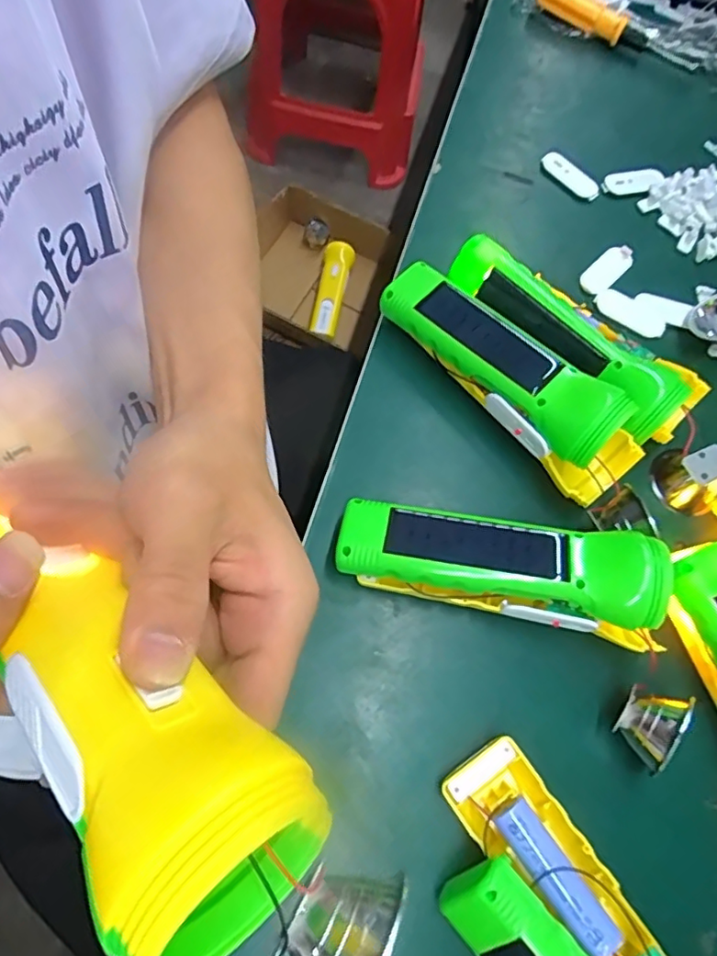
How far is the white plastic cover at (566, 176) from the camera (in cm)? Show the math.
Endpoints: (542, 156), (596, 198)
Real size ~ 5.1 cm
Size in pixels = sqrt((596 - 542)**2 + (198 - 156)**2) = 68 px
Focal length ~ 570 px
Distance = focal length * real size / size in pixels = 570 * 5.1 / 68 = 42.8 cm
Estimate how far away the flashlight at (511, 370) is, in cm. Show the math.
Endpoints: (414, 262), (625, 474)
Real size ~ 18.0 cm
Size in pixels = sqrt((625 - 414)**2 + (474 - 262)**2) = 299 px
Distance = focal length * real size / size in pixels = 570 * 18.0 / 299 = 34.3 cm
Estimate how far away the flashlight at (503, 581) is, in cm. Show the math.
Endpoints: (341, 518), (671, 598)
Real size ~ 18.0 cm
Size in pixels = sqrt((671 - 341)**2 + (598 - 518)**2) = 340 px
Distance = focal length * real size / size in pixels = 570 * 18.0 / 340 = 30.2 cm
